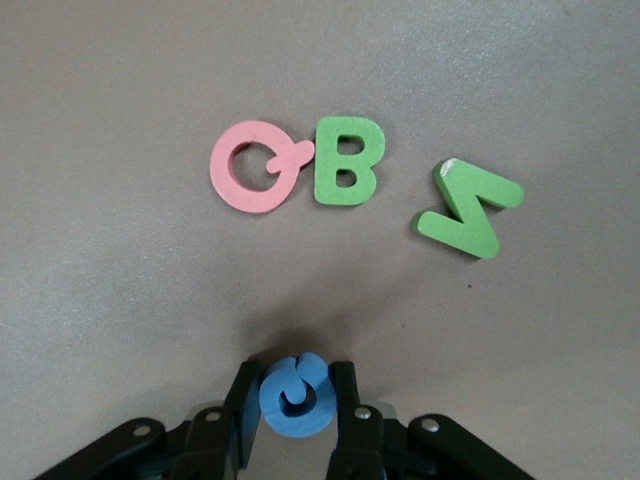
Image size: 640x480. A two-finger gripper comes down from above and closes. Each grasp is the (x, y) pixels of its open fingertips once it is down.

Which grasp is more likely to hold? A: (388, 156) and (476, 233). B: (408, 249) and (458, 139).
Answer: B

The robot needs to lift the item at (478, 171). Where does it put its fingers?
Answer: [[445, 298], [486, 110]]

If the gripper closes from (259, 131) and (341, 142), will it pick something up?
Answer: No

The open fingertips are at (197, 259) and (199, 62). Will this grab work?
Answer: No

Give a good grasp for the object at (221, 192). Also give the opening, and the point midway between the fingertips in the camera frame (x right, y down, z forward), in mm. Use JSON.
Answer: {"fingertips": [[295, 92], [299, 236]], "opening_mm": 53, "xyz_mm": [-9, -28, 144]}

